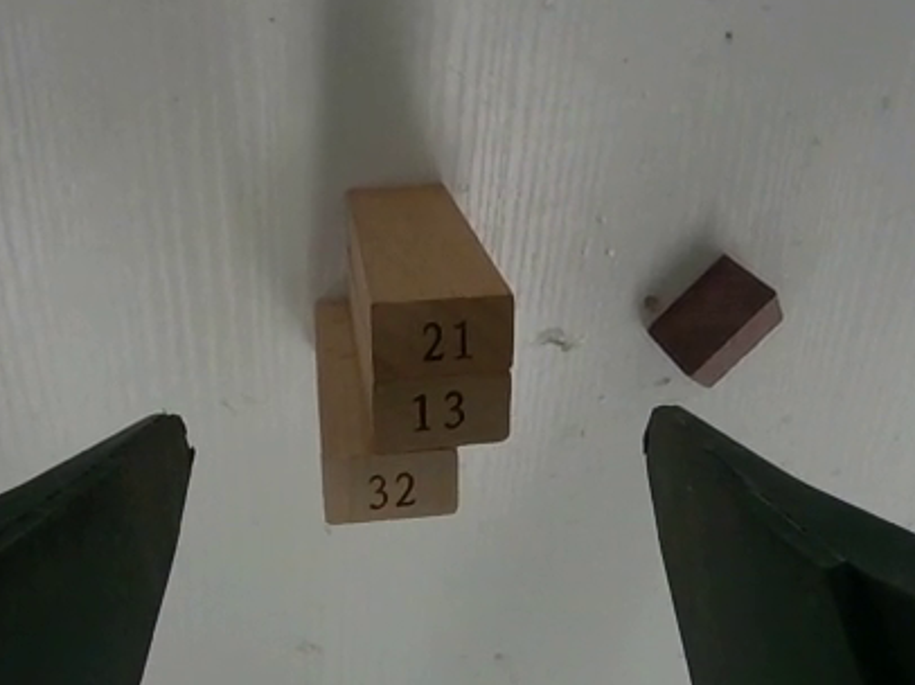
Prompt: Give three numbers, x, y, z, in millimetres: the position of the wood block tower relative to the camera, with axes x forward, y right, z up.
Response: (152, -6, -11)

